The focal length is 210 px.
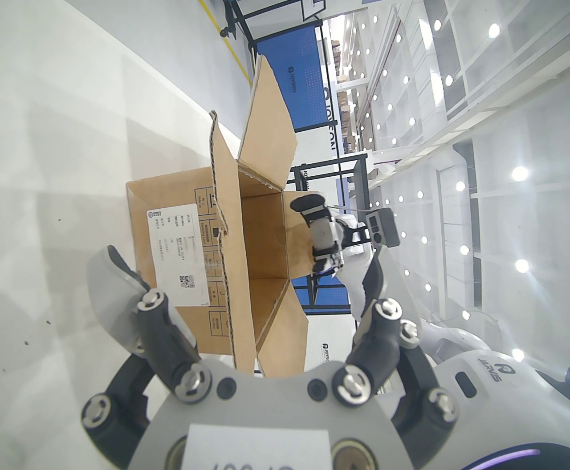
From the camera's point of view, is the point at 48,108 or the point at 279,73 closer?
the point at 48,108

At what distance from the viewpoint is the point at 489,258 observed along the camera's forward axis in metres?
3.643

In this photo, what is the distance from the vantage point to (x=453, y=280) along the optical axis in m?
4.389

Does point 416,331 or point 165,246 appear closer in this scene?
point 416,331

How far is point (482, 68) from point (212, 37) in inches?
151.85

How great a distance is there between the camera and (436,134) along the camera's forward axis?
12.302ft

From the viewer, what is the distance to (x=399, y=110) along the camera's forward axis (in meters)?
4.547

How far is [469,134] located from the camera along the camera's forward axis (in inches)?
144.21

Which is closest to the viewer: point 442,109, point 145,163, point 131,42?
point 145,163

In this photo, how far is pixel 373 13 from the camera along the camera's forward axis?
3753 mm

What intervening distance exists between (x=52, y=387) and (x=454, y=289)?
5971 millimetres

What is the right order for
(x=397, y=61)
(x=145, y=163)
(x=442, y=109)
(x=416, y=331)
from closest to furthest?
(x=416, y=331)
(x=145, y=163)
(x=442, y=109)
(x=397, y=61)

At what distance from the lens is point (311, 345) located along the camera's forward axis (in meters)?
3.428

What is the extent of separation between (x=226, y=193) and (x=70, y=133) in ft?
0.739

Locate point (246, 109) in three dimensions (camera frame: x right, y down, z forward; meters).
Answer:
(-0.338, -1.730, 2.795)

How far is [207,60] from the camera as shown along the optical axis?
184.8 cm

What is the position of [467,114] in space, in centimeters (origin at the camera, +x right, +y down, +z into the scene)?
(314.3, -200.2, 317.4)

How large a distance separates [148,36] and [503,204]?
5132mm

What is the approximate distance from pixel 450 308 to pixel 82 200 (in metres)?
6.184

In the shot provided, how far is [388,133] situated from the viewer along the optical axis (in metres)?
4.985

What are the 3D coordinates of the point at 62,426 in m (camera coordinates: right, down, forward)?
(-0.204, 0.183, 0.178)

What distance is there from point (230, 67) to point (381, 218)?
9.422 feet

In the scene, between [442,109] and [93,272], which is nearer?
[93,272]
